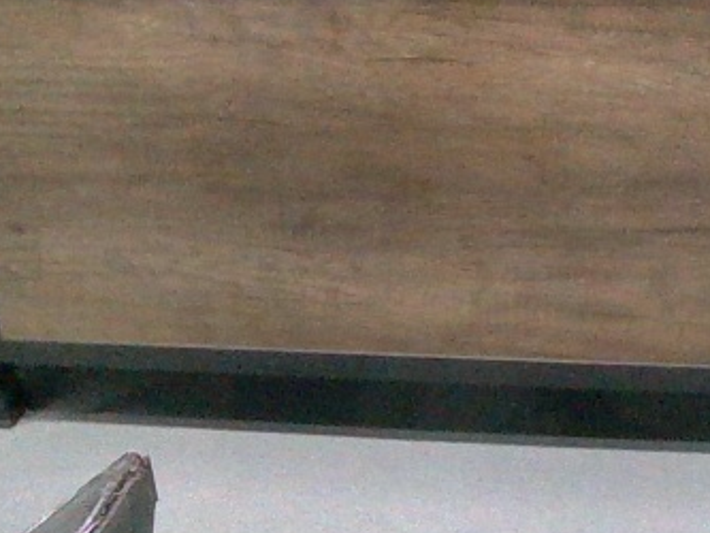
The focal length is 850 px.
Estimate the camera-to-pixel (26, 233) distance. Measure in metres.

0.797 metres

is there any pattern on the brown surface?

yes, it has darker streaks of grain running roughly side to side.

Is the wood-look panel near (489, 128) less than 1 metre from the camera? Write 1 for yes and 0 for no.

1

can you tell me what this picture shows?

a grainy close view of a brown wood-look surface with a dark strip along its lower edge, a pale grey area below that, and a grey pointed tip poking in at the bottom left.

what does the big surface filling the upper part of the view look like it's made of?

wood or wood-look laminate

